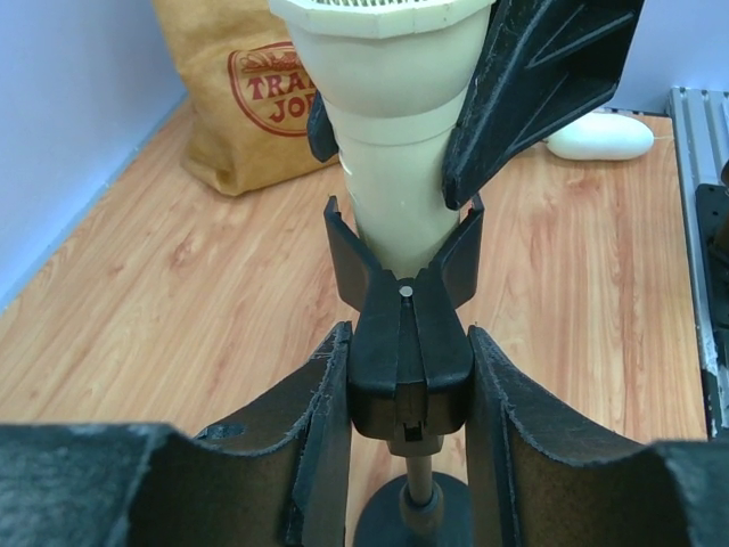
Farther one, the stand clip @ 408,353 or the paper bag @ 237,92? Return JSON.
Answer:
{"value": "paper bag"}
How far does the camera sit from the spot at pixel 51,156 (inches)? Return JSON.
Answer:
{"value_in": 24}
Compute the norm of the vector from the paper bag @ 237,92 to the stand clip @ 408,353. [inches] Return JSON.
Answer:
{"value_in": 20}
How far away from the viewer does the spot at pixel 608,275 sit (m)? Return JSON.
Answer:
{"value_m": 0.50}
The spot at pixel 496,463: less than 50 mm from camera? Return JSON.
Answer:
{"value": false}
